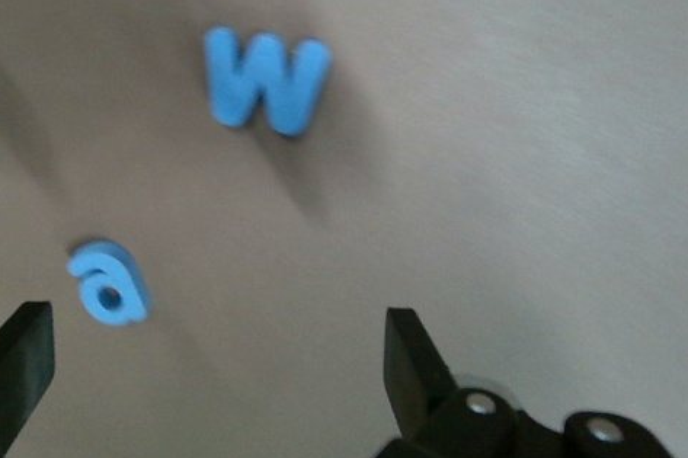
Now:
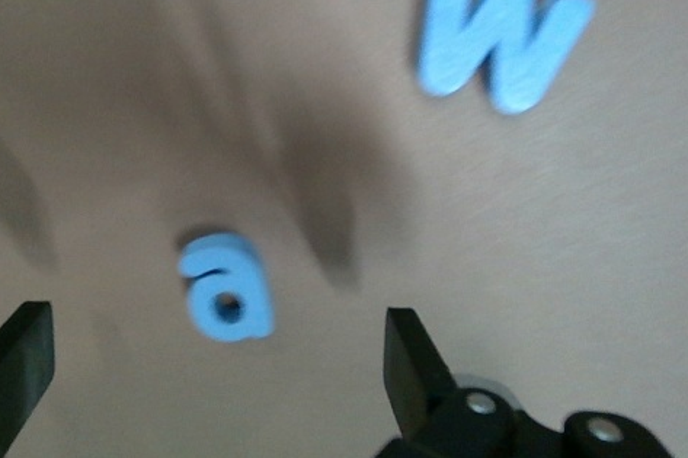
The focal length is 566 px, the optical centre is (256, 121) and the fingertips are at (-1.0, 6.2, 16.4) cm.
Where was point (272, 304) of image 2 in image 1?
[145, 297]
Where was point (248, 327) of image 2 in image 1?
[126, 314]
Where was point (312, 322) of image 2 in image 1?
[179, 307]
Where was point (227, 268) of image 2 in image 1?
[107, 269]
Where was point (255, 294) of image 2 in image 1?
[130, 290]
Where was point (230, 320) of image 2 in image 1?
[113, 308]
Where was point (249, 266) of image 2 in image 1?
[119, 266]
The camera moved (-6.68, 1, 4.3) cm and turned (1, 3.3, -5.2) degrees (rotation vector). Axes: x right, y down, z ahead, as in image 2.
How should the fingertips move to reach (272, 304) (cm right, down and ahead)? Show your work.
Match in image 1: (145, 297)
Lens distortion: small
Corrected for the turn = (145, 297) rotated by (-1, -3.3, 5.2) degrees = (94, 298)
Parallax in x = 94 − 272 = -178 px
Pixels from centre = 94 − 256 = -162 px
Depth = (focal length × move right − pixels from centre × move ahead) ÷ parallax = (566 × (-6.68) − (-162) × 4.3) ÷ (-178) = (-3780.88 − (-696.6)) ÷ (-178) = -3084.28 ÷ (-178) = 17.3 cm
Right of the camera = (x − centre x) × depth ÷ focal length = (272 − 256) × 17.3 ÷ 566 = 0.5 cm
Down from the camera = (y − centre y) × depth ÷ focal length = (304 − 121) × 17.3 ÷ 566 = 5.6 cm
From the fingertips = (right, down, depth) − fingertips = (0.5, 5.6, 17.3) − (-1.0, 6.2, 16.4) = (1.5, -0.6, 0.9) cm
Between the fingers? maybe
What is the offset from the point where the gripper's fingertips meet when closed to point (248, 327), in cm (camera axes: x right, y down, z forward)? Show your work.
Match in image 1: (126, 314)
Lens distortion: small
Corrected for the turn = (126, 314) rotated by (-1, -3.3, 5.2) degrees = (72, 314)
Parallax in x = 72 − 248 = -176 px
Pixels from centre = 72 − 256 = -184 px
Depth = (focal length × move right − pixels from centre × move ahead) ÷ parallax = (566 × (-6.68) − (-184) × 4.3) ÷ (-176) = (-3780.88 − (-791.2)) ÷ (-176) = -2989.68 ÷ (-176) = 17.0 cm
Right of the camera = (x − centre x) × depth ÷ focal length = (248 − 256) × 17.0 ÷ 566 = -0.2 cm
Down from the camera = (y − centre y) × depth ÷ focal length = (327 − 121) × 17.0 ÷ 566 = 6.2 cm
From the fingertips = (right, down, depth) − fingertips = (-0.2, 6.2, 17.0) − (-1.0, 6.2, 16.4) = (0.8, 0.0, 0.6) cm
Between the fingers? maybe
